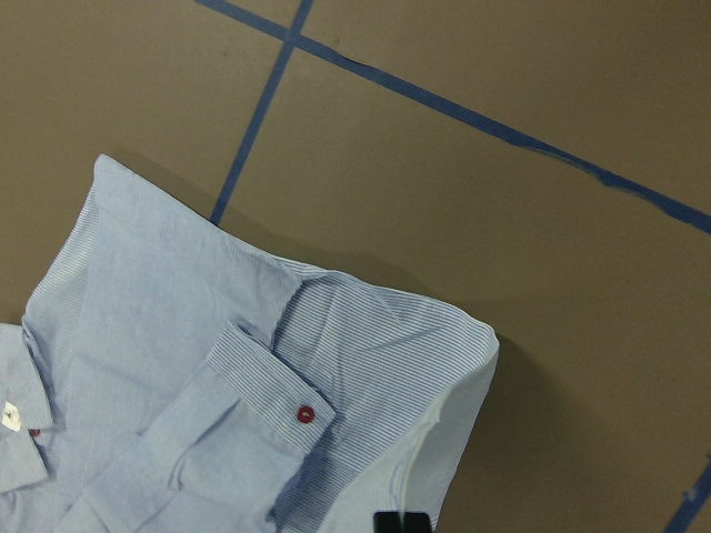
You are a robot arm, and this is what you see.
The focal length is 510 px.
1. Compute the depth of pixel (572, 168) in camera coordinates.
Somewhere near 0.341 meters.
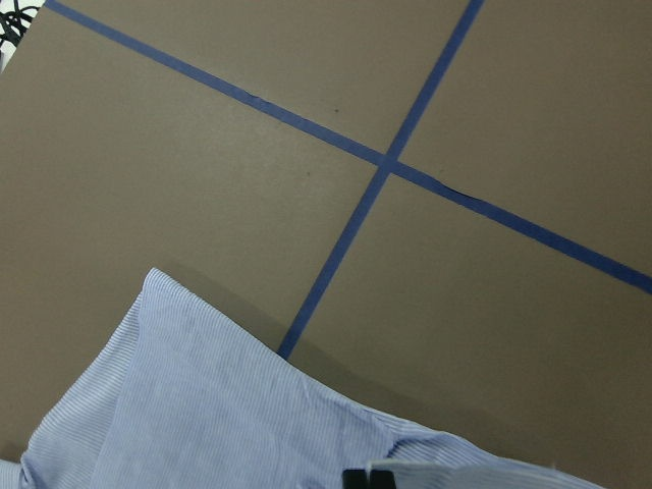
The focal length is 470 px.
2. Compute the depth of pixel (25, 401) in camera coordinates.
Somewhere near 0.391 meters.
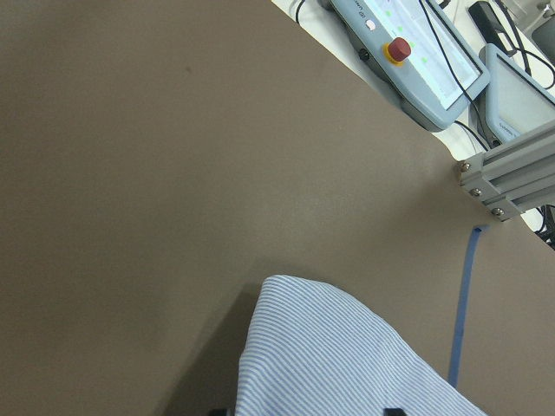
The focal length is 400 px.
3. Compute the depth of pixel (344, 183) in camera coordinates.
Somewhere near 0.310 meters.
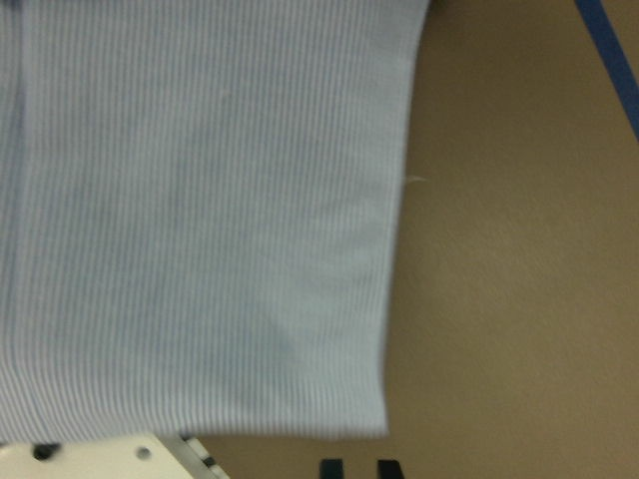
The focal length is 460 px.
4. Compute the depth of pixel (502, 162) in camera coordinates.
Somewhere near 0.230 meters.
